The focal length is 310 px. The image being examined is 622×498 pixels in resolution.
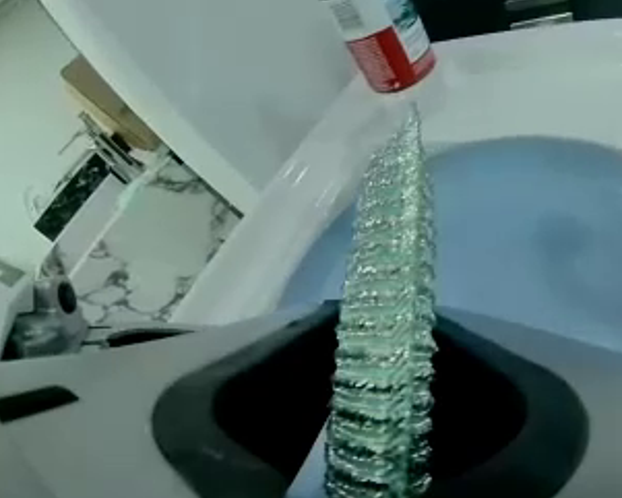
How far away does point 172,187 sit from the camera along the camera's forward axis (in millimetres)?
567

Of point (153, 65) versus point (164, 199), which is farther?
point (164, 199)

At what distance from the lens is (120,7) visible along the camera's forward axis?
19.4cm

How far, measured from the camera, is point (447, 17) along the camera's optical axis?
14.48 inches

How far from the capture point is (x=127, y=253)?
0.553 meters

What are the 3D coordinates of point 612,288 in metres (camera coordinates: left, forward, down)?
(-0.146, 0.117, 0.031)

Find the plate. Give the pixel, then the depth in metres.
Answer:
[616,238], 0.119 metres

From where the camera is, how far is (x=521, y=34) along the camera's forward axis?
175mm

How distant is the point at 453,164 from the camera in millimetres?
196

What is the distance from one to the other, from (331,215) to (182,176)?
426mm

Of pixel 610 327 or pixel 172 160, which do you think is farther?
pixel 172 160

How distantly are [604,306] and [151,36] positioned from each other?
14.53 inches

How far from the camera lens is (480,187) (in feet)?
0.606

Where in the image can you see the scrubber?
(383, 284)

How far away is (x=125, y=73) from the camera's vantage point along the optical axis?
10.05 inches

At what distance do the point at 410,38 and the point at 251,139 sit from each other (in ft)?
0.627

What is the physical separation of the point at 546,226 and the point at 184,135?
32.7 centimetres

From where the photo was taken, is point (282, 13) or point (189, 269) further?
point (189, 269)

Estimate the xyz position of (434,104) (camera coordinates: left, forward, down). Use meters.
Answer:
(-0.102, 0.224, -0.117)
